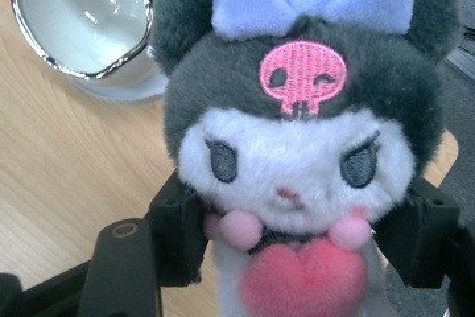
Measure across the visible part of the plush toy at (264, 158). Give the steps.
True size ≈ 6.6 cm
Edge pixels: (173, 158), (430, 158)
Size in the image = 430 - 173 = 257 px
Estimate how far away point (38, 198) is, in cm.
29.9
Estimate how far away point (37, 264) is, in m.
0.290
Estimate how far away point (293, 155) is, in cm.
6.6
